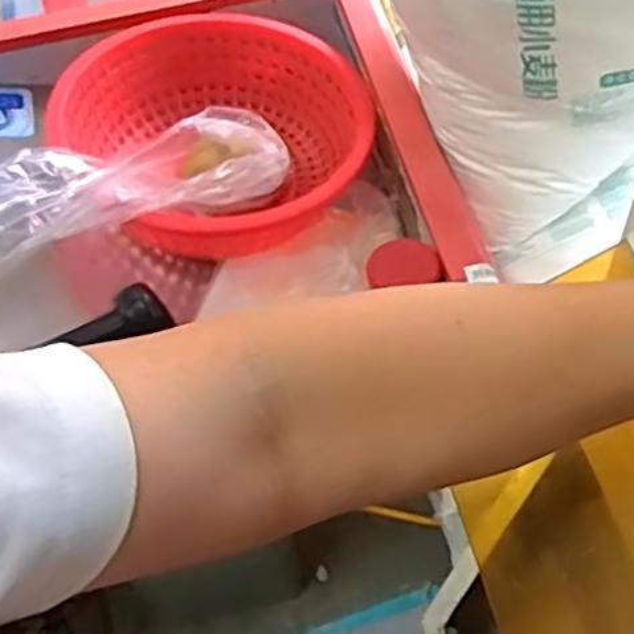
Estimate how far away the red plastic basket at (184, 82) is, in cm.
90.9
